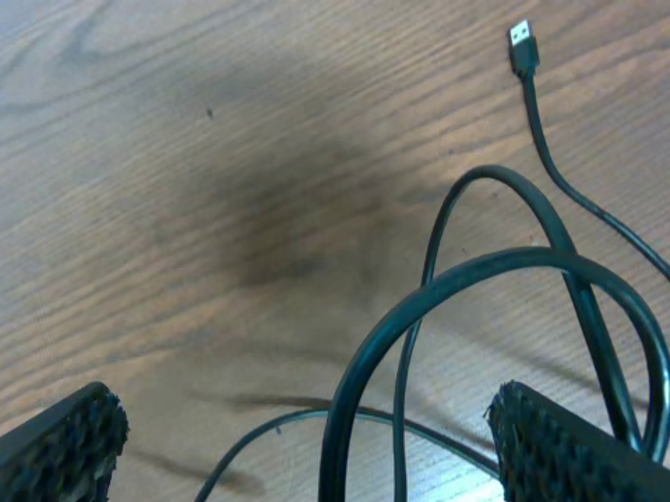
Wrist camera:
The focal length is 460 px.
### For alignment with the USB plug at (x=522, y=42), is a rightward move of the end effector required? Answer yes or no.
Yes.

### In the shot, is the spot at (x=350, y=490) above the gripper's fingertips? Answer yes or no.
No.

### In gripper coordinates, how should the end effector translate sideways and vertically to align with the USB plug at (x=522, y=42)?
13.3 cm right, 6.6 cm up.

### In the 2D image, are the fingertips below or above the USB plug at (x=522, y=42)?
Below.

